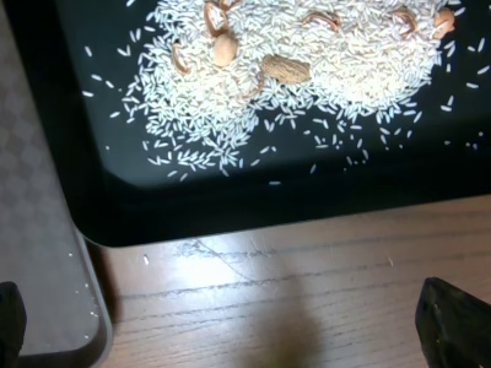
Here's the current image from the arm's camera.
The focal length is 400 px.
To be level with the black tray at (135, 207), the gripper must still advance 6 inches.
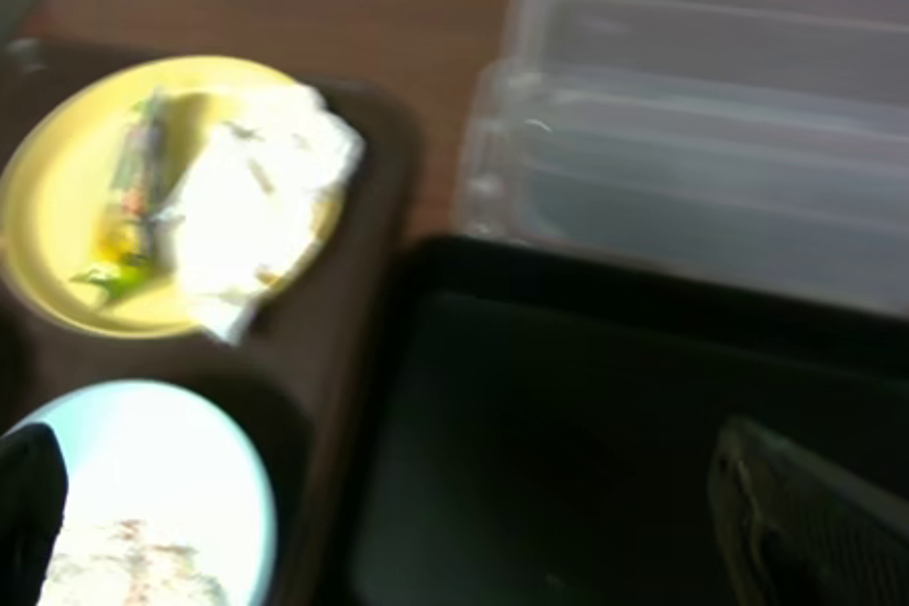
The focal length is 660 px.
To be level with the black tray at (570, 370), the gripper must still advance 7 inches.
